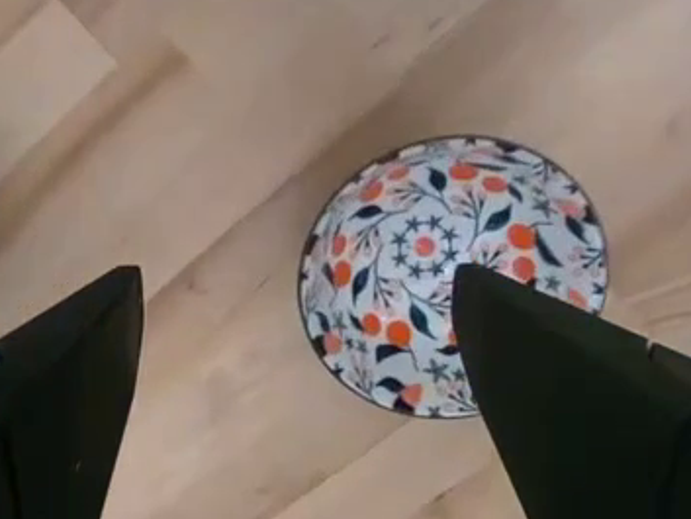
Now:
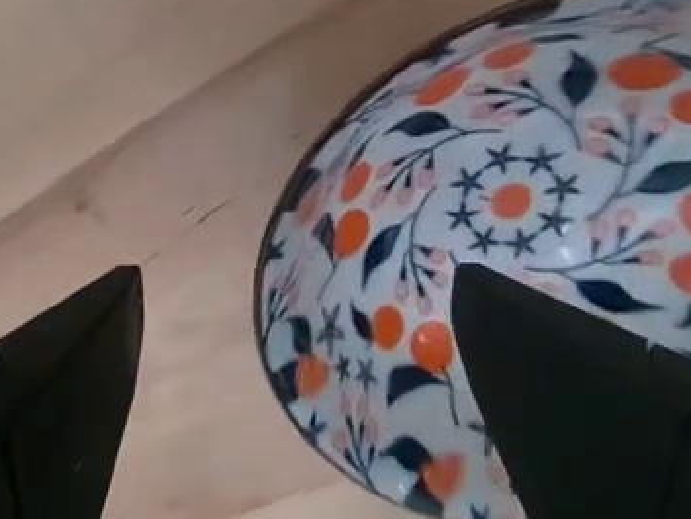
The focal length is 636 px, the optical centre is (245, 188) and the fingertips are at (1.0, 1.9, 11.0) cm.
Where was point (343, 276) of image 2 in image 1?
[341, 297]
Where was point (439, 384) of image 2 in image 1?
[405, 352]
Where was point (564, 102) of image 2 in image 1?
[435, 191]
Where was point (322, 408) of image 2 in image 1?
[341, 361]
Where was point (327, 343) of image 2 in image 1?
[338, 330]
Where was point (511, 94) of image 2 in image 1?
[408, 191]
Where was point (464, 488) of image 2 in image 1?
[424, 399]
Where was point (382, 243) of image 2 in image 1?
[360, 279]
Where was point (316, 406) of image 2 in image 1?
[337, 359]
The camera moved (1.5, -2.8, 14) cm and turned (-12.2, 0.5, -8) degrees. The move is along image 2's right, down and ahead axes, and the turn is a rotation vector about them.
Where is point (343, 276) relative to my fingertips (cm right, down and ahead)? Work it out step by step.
Match in image 1: (341, 297)
Lens distortion: small
With the camera's turn undone = (341, 297) rotated by (12.2, -0.5, 8) degrees = (327, 173)
Shift in y = 173 - 276 = -103 px
Pixels from centre = 173 - 188 = -15 px
Depth = (focal length * move down - pixels from centre * move ahead) / shift = (636 * (-2.8) - (-15) * 14) / (-103) = (-1780.8 - (-210)) / (-103) = -1570.8 / (-103) = 15.3 cm
Right of the camera = (x - centre x) * depth / focal length = (343 - 245) * 15.3 / 636 = 2.4 cm
Down from the camera = (y - centre y) * depth / focal length = (276 - 188) * 15.3 / 636 = 2.1 cm
From the fingertips = (right, down, depth) - fingertips = (2.4, 2.1, 15.3) - (1.0, 1.9, 11.0) = (1.4, 0.2, 4.3) cm
Between the fingers? no
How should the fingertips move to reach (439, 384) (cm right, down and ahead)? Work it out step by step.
Match in image 1: (405, 352)
Lens distortion: small
With the camera's turn undone = (405, 352) rotated by (12.2, -0.5, 8) degrees = (380, 233)
Shift in y = 233 - 384 = -151 px
Pixels from centre = 233 - 188 = 45 px
Depth = (focal length * move down - pixels from centre * move ahead) / shift = (636 * (-2.8) - 45 * 14) / (-151) = (-1780.8 - 630) / (-151) = -2410.8 / (-151) = 16.0 cm
Right of the camera = (x - centre x) * depth / focal length = (439 - 245) * 16.0 / 636 = 4.9 cm
Down from the camera = (y - centre y) * depth / focal length = (384 - 188) * 16.0 / 636 = 4.9 cm
From the fingertips = (right, down, depth) - fingertips = (4.9, 4.9, 16.0) - (1.0, 1.9, 11.0) = (3.9, 3.0, 5.0) cm
Between the fingers? no
